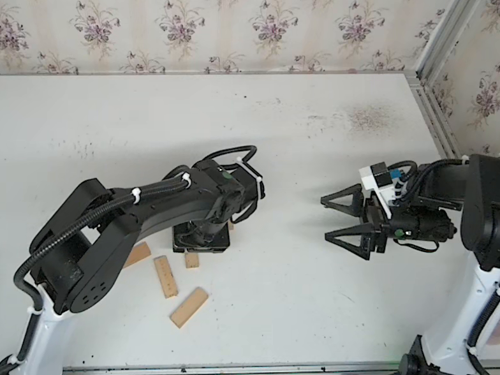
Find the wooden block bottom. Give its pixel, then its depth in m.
(183, 312), 0.839 m
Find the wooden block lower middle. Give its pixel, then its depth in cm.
(168, 284), 86.5 cm
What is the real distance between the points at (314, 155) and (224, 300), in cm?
40.4
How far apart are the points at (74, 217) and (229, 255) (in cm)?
46.0
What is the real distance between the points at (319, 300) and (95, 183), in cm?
53.4
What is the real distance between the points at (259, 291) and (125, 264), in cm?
43.0
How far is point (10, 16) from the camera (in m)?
1.13
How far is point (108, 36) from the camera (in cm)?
118.6
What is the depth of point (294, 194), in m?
1.01
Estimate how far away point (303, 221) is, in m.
0.97
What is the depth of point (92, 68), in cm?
125.6
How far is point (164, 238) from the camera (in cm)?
93.3
